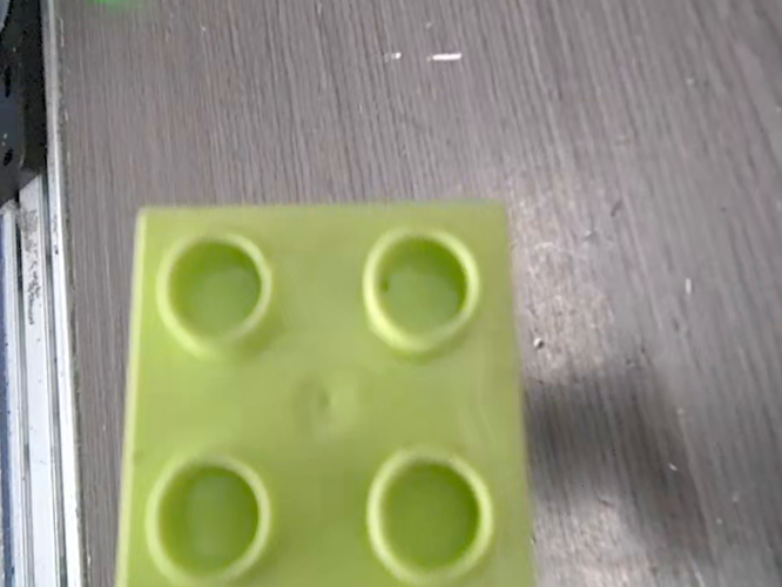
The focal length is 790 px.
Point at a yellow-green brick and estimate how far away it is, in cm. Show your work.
Position in the image: (325, 501)
Edge pixels: (126, 422), (520, 415)
Span in the image = √((520 − 126)² + (422 − 415)²) = 394 px
Physical span ≈ 3.5 cm
Distance = focal length × physical span / span in the image = 790 × 3.5 / 394 = 7.0 cm
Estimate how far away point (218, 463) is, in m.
0.068
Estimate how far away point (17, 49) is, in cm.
36.4
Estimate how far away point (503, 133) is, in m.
0.180
